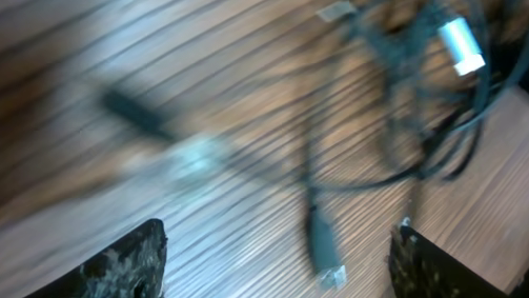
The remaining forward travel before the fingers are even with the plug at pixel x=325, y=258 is 5.5 cm.
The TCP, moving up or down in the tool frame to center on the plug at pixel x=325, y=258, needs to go 7.0 cm down.
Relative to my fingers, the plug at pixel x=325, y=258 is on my right.
